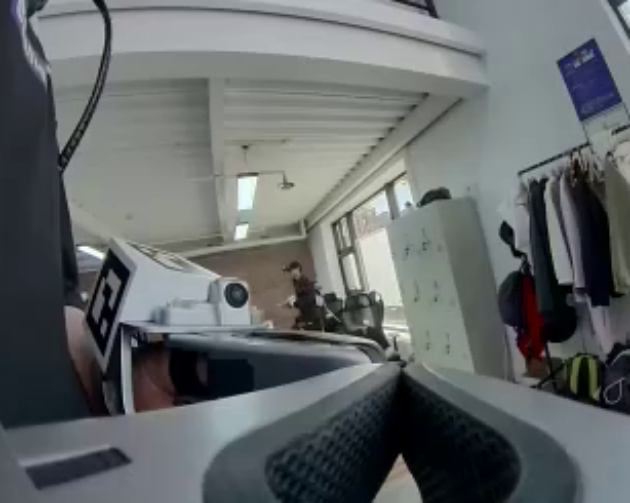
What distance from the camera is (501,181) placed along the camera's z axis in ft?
6.661

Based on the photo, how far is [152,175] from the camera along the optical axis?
351.4cm

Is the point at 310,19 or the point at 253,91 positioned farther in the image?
the point at 253,91

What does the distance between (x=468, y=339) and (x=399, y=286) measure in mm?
964

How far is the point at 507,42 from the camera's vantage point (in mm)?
1667

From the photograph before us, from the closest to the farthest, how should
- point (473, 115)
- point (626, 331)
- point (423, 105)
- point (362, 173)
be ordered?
point (626, 331) → point (473, 115) → point (423, 105) → point (362, 173)

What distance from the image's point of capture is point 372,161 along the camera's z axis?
3.845 metres

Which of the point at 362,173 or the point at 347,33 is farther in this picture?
the point at 362,173

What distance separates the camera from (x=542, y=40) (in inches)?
54.92

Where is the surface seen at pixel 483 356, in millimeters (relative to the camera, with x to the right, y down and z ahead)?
(1272, 867, 2151)

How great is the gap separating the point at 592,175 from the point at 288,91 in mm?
2194

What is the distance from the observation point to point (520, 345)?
1716 millimetres

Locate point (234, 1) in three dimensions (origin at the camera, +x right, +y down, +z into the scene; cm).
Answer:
(-51.3, -130.3, 140.8)

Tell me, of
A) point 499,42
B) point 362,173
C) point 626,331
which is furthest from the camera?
point 362,173

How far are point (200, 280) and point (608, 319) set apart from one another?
1.859 m

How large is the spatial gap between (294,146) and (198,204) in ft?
6.982

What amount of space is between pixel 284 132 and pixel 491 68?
2.023 m

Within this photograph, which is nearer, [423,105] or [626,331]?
[626,331]

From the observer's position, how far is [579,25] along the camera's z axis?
3.668ft

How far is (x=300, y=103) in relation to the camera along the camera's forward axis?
8.280 ft

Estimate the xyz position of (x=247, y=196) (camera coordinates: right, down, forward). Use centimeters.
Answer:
(-78.7, -62.1, 362.5)

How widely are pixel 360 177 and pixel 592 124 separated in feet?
10.490

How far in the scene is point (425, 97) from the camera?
101.30 inches
